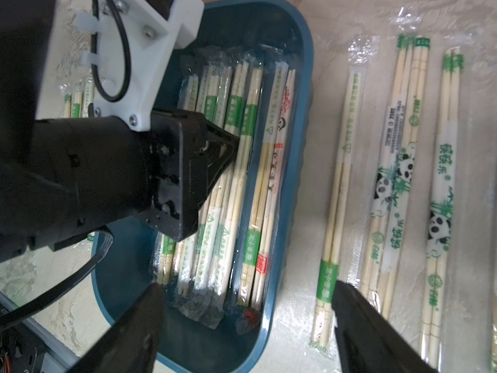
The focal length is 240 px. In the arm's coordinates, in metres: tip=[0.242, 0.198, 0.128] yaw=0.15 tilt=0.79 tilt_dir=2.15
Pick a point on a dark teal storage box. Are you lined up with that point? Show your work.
Dark teal storage box: at (209, 354)
Where the gripper would land, going straight down: (304, 264)
Gap right in the image ≈ -0.059 m
Gap up in the image ≈ -0.053 m
Image right, in the arm's axes = (cos(yaw), sin(yaw)) = (cos(0.15), sin(0.15)) = (0.989, 0.149)
Image up, in the arm's axes = (-sin(yaw), cos(yaw)) = (-0.149, 0.989)
Move = gap right × image right + gap up × image up = -0.059 × (0.989, 0.149) + (-0.053) × (-0.149, 0.989) = (-0.050, -0.061) m
New position = tip + move = (0.242, 0.198) + (-0.050, -0.061) = (0.192, 0.137) m
Distance to move = √((-0.050)² + (-0.061)²) = 0.079 m
Lined up (within 0.02 m)? 0.079 ≥ 0.02, so no
